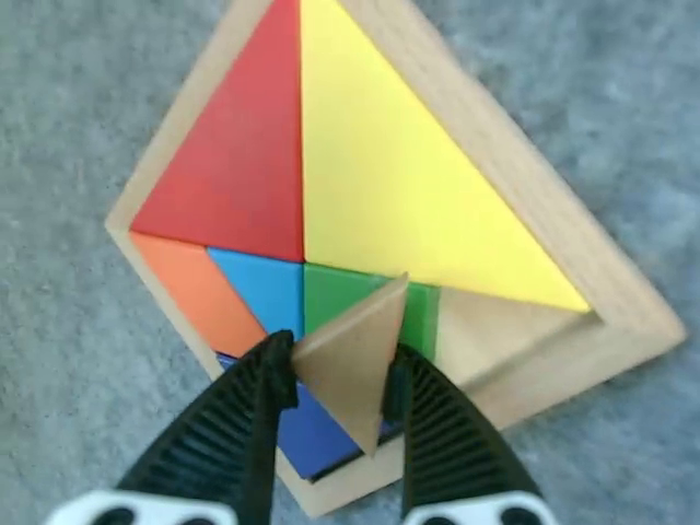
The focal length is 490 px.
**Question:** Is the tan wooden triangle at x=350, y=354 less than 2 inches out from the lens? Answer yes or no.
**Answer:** No.

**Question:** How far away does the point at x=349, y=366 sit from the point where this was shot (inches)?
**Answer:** I'd say 4.5 inches.

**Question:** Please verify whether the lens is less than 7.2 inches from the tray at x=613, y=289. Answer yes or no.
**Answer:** Yes.

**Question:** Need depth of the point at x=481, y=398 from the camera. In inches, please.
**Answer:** 4.6 inches from the camera.

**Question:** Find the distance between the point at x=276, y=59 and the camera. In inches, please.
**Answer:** I'd say 4.6 inches.

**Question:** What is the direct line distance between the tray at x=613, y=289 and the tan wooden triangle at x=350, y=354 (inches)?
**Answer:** Looks like 2.2 inches.

